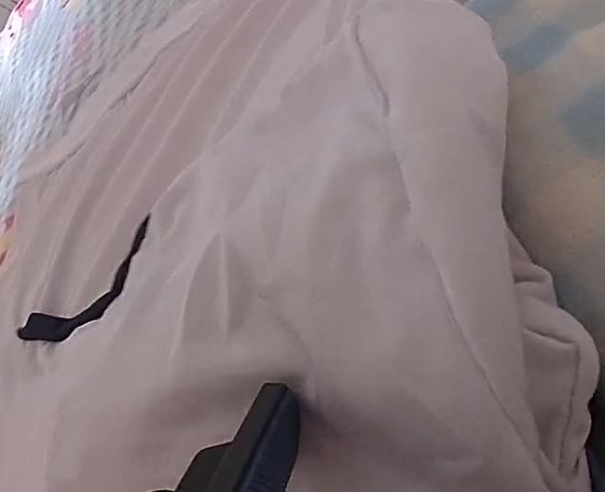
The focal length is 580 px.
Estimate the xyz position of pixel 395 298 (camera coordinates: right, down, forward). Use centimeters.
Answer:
(1.6, 0.9, 9.5)

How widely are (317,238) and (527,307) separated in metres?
0.04

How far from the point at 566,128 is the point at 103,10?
2.092 feet

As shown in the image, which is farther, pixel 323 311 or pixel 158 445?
pixel 158 445

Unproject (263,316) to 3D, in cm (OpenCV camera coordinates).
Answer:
(-0.8, 1.5, 12.0)

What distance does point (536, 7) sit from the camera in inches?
4.83

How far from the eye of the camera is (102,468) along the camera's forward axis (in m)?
0.15

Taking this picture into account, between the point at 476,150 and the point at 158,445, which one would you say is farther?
the point at 158,445

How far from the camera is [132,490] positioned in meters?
0.14

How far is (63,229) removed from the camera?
1.003 feet

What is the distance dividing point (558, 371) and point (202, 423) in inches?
3.24

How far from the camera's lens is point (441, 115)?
4.17 inches

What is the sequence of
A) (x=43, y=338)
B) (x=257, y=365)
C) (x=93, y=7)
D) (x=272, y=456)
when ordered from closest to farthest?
(x=272, y=456) < (x=257, y=365) < (x=43, y=338) < (x=93, y=7)

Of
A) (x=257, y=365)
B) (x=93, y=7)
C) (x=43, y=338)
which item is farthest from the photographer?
(x=93, y=7)

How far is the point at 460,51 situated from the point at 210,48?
0.670 feet

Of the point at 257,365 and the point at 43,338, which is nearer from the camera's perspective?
the point at 257,365

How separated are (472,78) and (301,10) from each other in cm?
14.5

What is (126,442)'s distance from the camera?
0.478ft

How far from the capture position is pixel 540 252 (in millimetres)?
98

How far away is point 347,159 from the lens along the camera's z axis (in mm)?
115

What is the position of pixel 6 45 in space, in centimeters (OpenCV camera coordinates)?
(-67.1, -43.0, 109.5)

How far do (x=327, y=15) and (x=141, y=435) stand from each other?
16.4 centimetres

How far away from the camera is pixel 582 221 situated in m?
0.09
